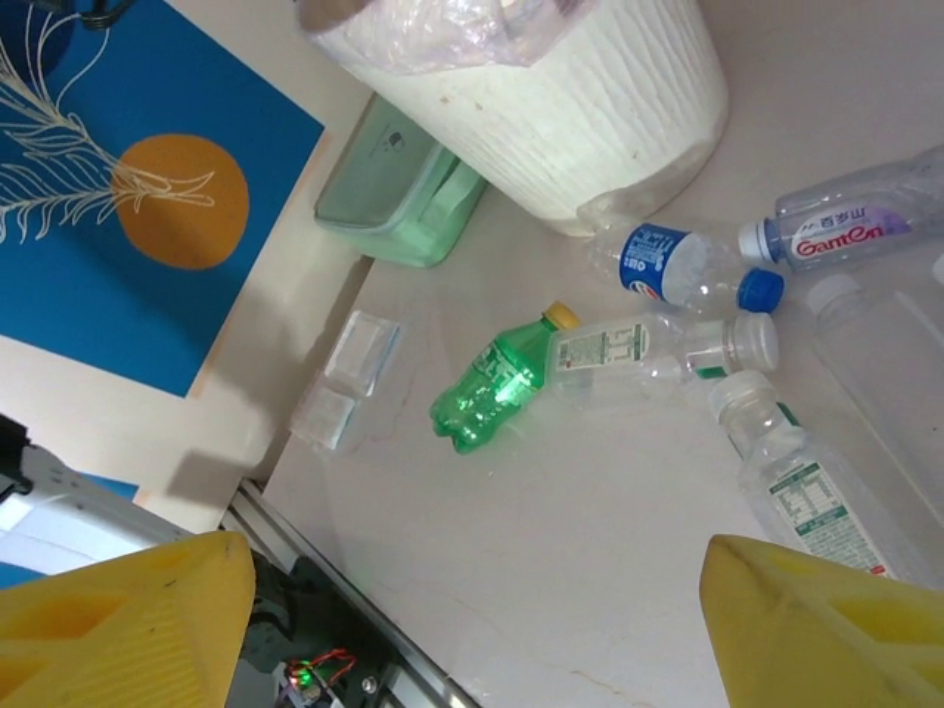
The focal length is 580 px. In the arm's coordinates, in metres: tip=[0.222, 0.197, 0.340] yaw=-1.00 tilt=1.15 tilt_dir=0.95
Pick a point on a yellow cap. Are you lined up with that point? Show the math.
Yellow cap: at (558, 313)
Where the gripper would land, going straight down: (859, 661)
Gap right in the picture ≈ -0.145 m
Gap up in the picture ≈ 0.269 m
Picture right, in the arm's axes = (cos(yaw), sin(yaw)) = (cos(-1.00), sin(-1.00)) = (0.540, -0.841)
Picture up, in the arm's axes = (-sin(yaw), cos(yaw)) = (0.841, 0.540)
Move = gap right × picture right + gap up × picture up = -0.145 × (0.540, -0.841) + 0.269 × (0.841, 0.540) = (0.148, 0.267) m
Target = tip + move = (0.222, 0.197) + (0.148, 0.267) = (0.370, 0.464) m
Distance to move = √(0.148² + 0.267²) = 0.305 m
Lined up (within 0.02 m)? 0.305 ≥ 0.02, so no
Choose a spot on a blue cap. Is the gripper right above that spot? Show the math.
Blue cap: at (761, 286)
Where the gripper would land, going straight down: (859, 661)
Gap right in the picture ≈ 0.013 m, ignoring height (the point only appears left of the landing spot because of the viewpoint)
Gap up in the picture ≈ 0.226 m
Picture right, in the arm's axes = (cos(yaw), sin(yaw)) = (cos(-1.00), sin(-1.00)) = (0.540, -0.841)
Picture up, in the arm's axes = (-sin(yaw), cos(yaw)) = (0.841, 0.540)
Move = gap right × picture right + gap up × picture up = 0.013 × (0.540, -0.841) + 0.226 × (0.841, 0.540) = (0.197, 0.111) m
Target = tip + move = (0.222, 0.197) + (0.197, 0.111) = (0.419, 0.308) m
Distance to move = √(0.197² + 0.111²) = 0.226 m
Lined up (within 0.02 m)? 0.226 ≥ 0.02, so no
